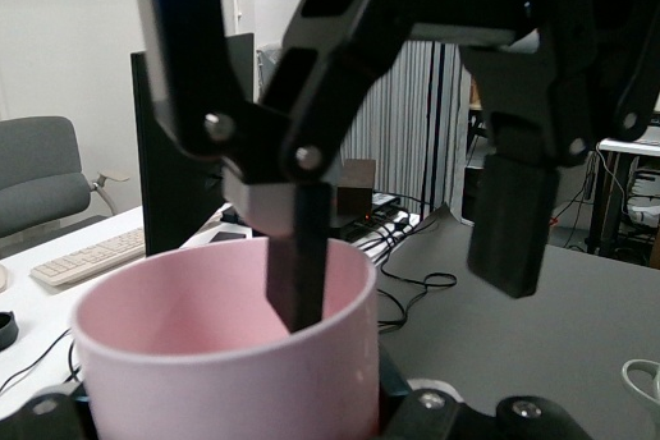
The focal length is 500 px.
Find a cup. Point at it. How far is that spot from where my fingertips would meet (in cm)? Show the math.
Where the fingertips would meet: pixel (254, 369), depth ≈ 16.4 cm
Cup: pixel (206, 393), depth ≈ 9.0 cm
Ahead = object depth − fingertip depth = 9.0 − 16.4 = -7.4 cm
Right of the fingertips ≈ -0.4 cm
Down from the fingertips ≈ -2.4 cm
Total distance = √(ahead² + right² + down²) = √((-7.4)² + (-0.4)² + (-2.4)²) = 7.8 cm
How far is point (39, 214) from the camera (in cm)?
200.2
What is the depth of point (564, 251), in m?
1.052
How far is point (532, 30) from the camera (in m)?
0.128
